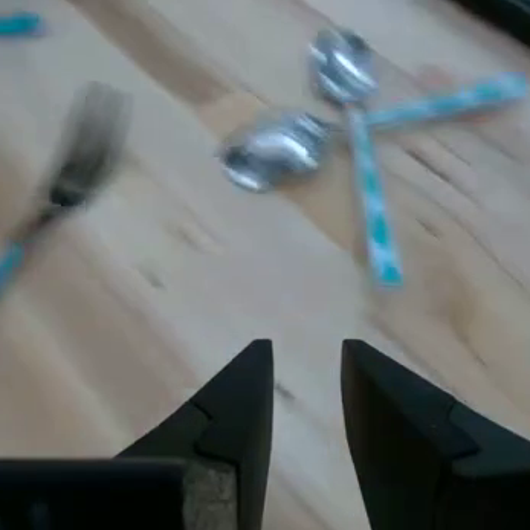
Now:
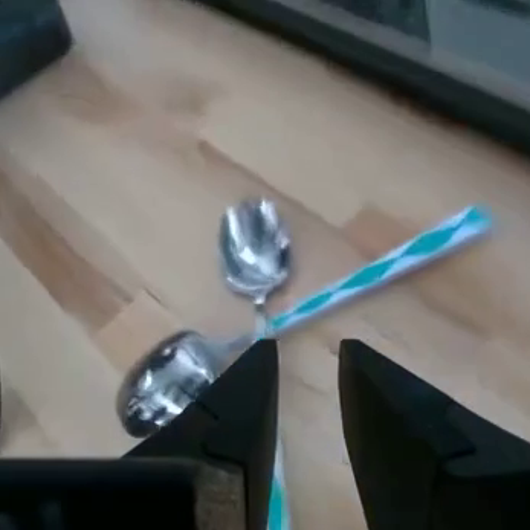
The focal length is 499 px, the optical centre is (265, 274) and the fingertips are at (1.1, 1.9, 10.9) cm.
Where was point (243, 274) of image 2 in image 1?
[339, 81]
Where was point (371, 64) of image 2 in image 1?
out of view
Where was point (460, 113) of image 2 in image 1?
[505, 11]
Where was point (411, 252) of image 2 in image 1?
[473, 98]
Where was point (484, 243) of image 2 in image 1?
[521, 106]
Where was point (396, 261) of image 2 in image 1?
[462, 99]
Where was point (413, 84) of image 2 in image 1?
out of view
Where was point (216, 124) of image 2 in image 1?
out of view
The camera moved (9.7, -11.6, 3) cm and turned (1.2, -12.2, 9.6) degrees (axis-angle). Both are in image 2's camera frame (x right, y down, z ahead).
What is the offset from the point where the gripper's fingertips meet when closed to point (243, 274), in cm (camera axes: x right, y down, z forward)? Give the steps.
Same point in image 1: (339, 81)
Lens distortion: small
Corrected for the turn = (339, 81) rotated by (-1.2, 12.2, -9.6) degrees = (416, 65)
Shift in y = 65 − 274 = -209 px
Pixels from centre = 65 − 274 = -209 px
Depth = (focal length × move down − pixels from centre × move ahead) ÷ shift = (499 × (-11.6) − (-209) × 3) ÷ (-209) = (-5788.4 − (-627)) ÷ (-209) = -5161.4 ÷ (-209) = 24.7 cm
Right of the camera = (x − centre x) × depth ÷ focal length = (243 − 265) × 24.7 ÷ 499 = -1.1 cm
Down from the camera = (y − centre y) × depth ÷ focal length = (274 − 274) × 24.7 ÷ 499 = 0.0 cm
Offset = (right, down, depth) − fingertips = (-1.1, 0.0, 24.7) − (1.1, 1.9, 10.9) = (-2.2, -1.9, 13.8) cm
Between the fingers? no
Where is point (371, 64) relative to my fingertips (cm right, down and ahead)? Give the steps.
Same point in image 1: out of view, so can't triangulate
Depth by eye ≈ 30.6 cm
Right of the camera = (x − centre x) × depth ÷ focal length = (371 − 265) × 30.6 ÷ 499 = 6.5 cm
Down from the camera = (y − centre y) × depth ÷ focal length = (64 − 274) × 30.6 ÷ 499 = -12.9 cm
Offset = (right, down, depth) − fingertips = (6.5, -12.9, 30.6) − (1.1, 1.9, 10.9) = (5.4, -14.8, 19.7) cm
Between the fingers? no
